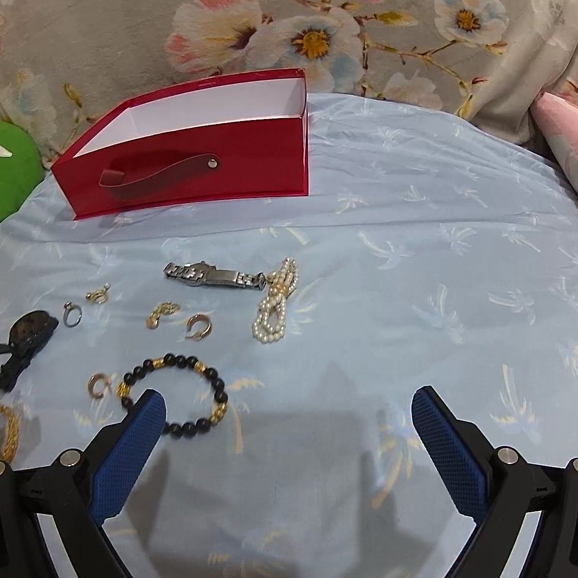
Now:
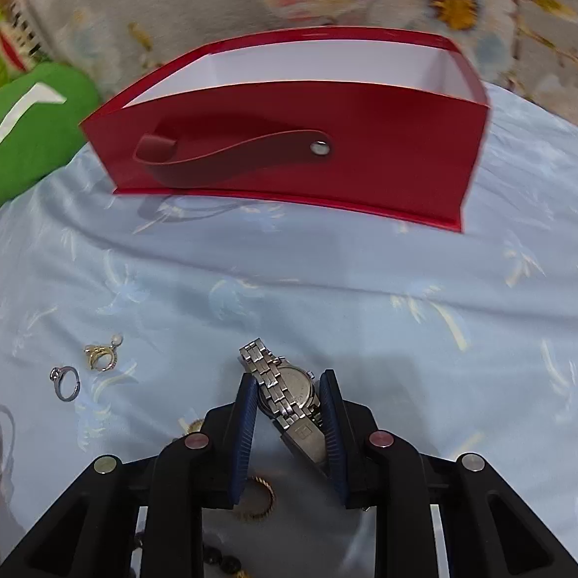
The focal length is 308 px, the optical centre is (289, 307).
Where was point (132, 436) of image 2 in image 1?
[128, 324]
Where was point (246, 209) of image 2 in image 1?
[173, 209]
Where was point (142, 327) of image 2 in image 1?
[122, 275]
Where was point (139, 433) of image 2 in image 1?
[132, 321]
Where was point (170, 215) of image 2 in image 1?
[123, 222]
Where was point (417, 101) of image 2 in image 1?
[260, 125]
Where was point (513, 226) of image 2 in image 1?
[347, 184]
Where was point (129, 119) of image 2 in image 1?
[91, 161]
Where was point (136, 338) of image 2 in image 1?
[119, 282]
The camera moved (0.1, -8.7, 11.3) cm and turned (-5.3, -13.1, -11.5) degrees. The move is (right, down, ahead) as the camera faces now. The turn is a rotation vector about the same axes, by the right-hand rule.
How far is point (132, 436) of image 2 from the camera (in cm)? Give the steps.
Same point in image 1: (128, 324)
Lens distortion: too large to triangulate
Depth ≈ 11.9 cm
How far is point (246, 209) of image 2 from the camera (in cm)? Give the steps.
Same point in image 1: (173, 209)
Lens distortion: too large to triangulate
Depth ≈ 21.3 cm
